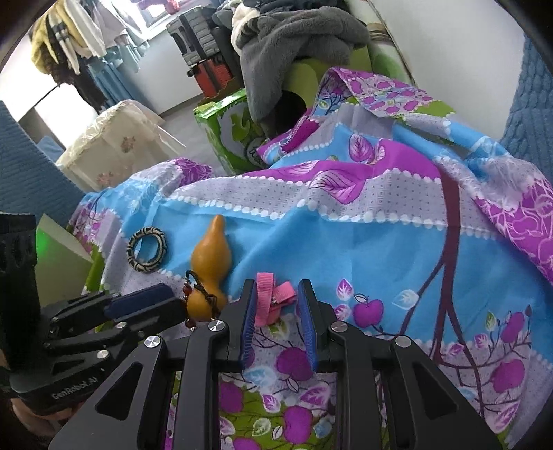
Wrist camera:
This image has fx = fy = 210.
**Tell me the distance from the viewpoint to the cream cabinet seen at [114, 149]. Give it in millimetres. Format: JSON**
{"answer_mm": 486}

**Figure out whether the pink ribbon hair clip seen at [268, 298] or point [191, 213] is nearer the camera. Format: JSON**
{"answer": "pink ribbon hair clip seen at [268, 298]"}

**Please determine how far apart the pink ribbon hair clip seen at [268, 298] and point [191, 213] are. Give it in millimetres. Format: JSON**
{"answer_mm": 123}

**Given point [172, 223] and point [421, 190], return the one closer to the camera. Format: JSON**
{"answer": "point [421, 190]"}

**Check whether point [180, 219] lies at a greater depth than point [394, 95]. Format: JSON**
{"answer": false}

